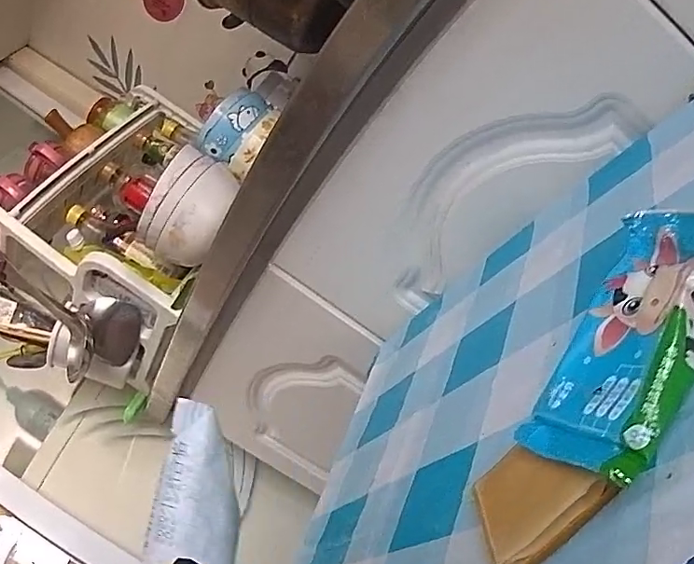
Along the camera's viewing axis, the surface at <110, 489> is 83.8 cm out.
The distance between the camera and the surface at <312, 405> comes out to 72.5 cm.
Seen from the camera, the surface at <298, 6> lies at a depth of 56.4 cm.
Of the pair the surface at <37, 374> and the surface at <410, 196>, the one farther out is the surface at <37, 374>.
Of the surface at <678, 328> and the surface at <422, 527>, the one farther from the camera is the surface at <422, 527>.
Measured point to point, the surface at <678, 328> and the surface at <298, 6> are 53.1 cm apart.
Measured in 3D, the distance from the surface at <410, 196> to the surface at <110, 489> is 69.6 cm.
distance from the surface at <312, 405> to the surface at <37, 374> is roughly 52.4 cm
